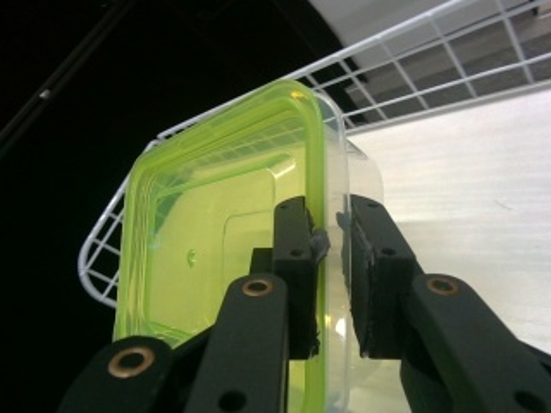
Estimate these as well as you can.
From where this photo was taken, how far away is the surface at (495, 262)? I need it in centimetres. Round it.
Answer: 13 cm
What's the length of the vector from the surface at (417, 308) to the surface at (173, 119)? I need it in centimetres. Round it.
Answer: 131 cm
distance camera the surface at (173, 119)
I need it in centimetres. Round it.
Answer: 128 cm
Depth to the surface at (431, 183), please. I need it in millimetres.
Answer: 167 mm
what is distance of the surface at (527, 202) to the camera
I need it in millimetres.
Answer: 131 mm
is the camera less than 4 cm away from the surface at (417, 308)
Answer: no
